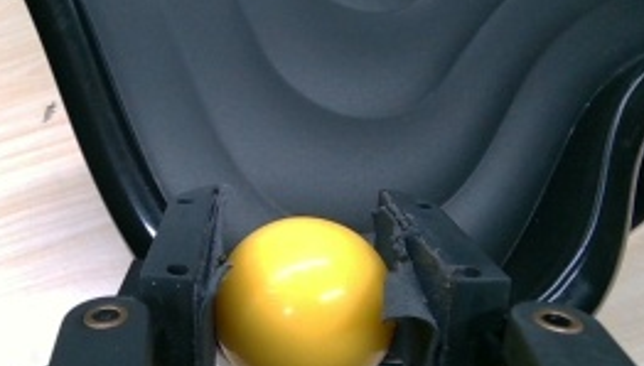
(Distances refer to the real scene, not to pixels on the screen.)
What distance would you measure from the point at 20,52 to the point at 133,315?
0.331 meters

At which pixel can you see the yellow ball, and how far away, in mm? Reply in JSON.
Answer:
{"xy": [298, 308], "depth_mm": 85}

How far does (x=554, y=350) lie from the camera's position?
0.217 ft

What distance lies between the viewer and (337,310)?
0.085m

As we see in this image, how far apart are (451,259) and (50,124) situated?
280mm

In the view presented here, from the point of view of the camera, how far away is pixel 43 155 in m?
0.281

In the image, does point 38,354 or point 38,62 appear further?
point 38,62

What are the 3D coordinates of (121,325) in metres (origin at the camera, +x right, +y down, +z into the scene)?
(-0.025, 0.018, 0.064)

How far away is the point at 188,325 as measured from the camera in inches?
2.86

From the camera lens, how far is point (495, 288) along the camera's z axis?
7.7 cm

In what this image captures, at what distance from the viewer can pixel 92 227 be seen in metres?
0.255

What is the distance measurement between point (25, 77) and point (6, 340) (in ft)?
0.567

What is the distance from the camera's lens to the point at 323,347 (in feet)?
0.277

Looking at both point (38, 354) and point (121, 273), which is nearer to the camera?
point (38, 354)

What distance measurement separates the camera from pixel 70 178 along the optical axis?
0.272 meters

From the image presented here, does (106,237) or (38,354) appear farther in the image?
(106,237)

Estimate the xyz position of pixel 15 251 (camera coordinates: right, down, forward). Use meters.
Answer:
(-0.152, 0.034, 0.246)

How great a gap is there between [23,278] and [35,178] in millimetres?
61
